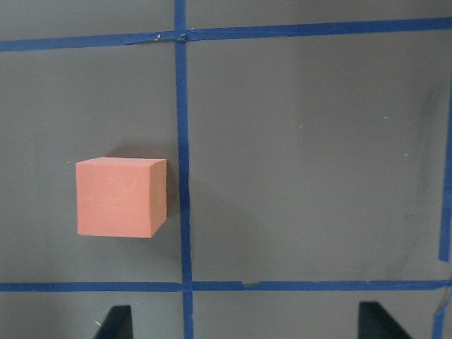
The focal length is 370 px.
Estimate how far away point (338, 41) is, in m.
0.320
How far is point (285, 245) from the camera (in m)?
0.353
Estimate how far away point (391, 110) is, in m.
0.327
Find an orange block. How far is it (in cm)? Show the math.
Location: (120, 191)
Edge pixels: (77, 197), (166, 197)
Size in pixels = 166 - 77 = 89 px
Physical size ~ 7.7 cm
Distance from the camera = focal length * physical size / size in pixels = 370 * 7.7 / 89 = 32.0 cm
